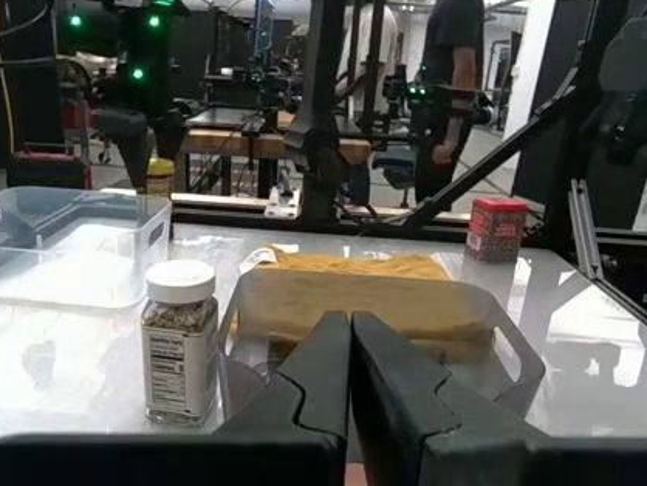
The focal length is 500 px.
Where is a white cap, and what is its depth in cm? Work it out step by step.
Pixel: (177, 277)
Edge pixels: (147, 282), (214, 282)
Size in the image = 214 - 147 = 67 px
Real size ≈ 4.1 cm
Depth = focal length × real size / size in the image = 500 × 4.1 / 67 = 30.6 cm
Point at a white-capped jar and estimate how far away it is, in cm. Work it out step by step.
Pixel: (181, 308)
Edge pixels: (143, 342), (215, 342)
Size in the image = 215 - 143 = 72 px
Real size ≈ 4.6 cm
Depth = focal length × real size / size in the image = 500 × 4.6 / 72 = 31.9 cm
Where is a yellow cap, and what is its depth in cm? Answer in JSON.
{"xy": [160, 166], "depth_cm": 57.7}
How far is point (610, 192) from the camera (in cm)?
308.7
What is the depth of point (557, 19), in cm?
320.2
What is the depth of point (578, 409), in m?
0.395
